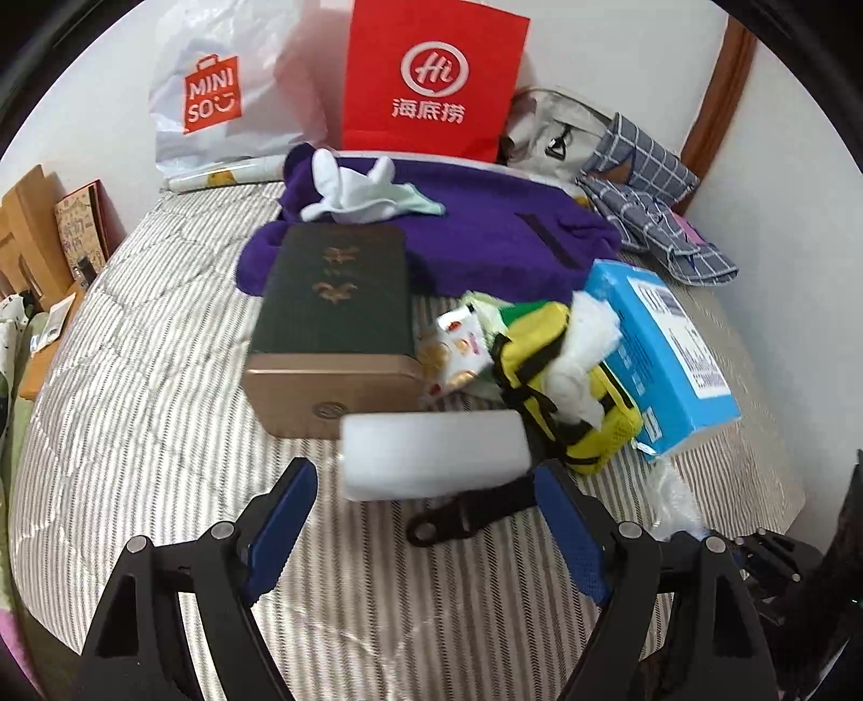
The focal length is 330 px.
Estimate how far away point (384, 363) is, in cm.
13.5
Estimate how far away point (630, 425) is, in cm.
17.9
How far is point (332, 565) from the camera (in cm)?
14.0
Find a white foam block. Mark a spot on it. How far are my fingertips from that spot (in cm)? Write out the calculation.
Where the fingertips would meet: at (425, 461), depth ≈ 13.1 cm
White foam block: at (436, 453), depth ≈ 13.9 cm
Forward = object depth - fingertip depth = 13.9 - 13.1 = 0.8 cm
Right of the fingertips ≈ 0.4 cm
Down from the fingertips ≈ -0.1 cm
Total distance = √(forward² + right² + down²) = √(0.8² + 0.4² + (-0.1)²) = 0.9 cm
